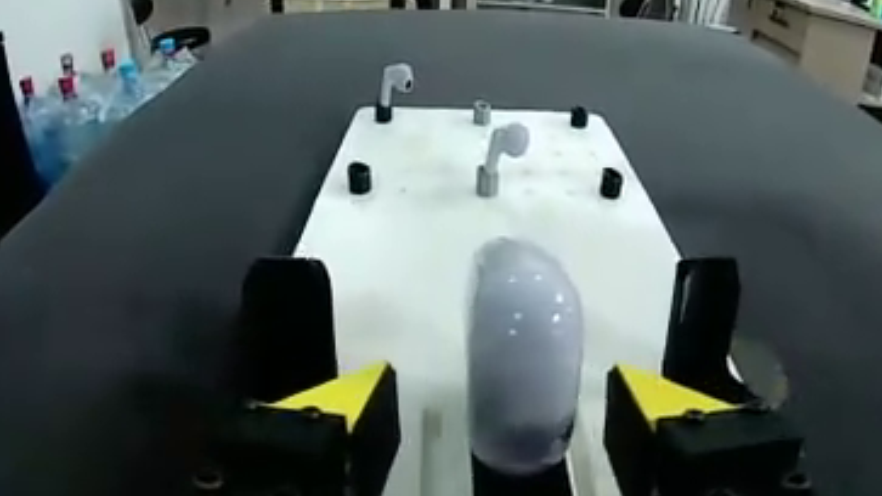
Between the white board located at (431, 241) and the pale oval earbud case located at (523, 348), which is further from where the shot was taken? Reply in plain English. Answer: As for the pale oval earbud case located at (523, 348) and the white board located at (431, 241), the farther away is the white board.
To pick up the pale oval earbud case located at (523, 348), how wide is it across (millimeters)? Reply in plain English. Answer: The estimated width of the pale oval earbud case located at (523, 348) is 22mm.
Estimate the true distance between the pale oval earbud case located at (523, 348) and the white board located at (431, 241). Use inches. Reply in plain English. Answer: The distance separating the pale oval earbud case located at (523, 348) and the white board located at (431, 241) is roughly 4.7in.
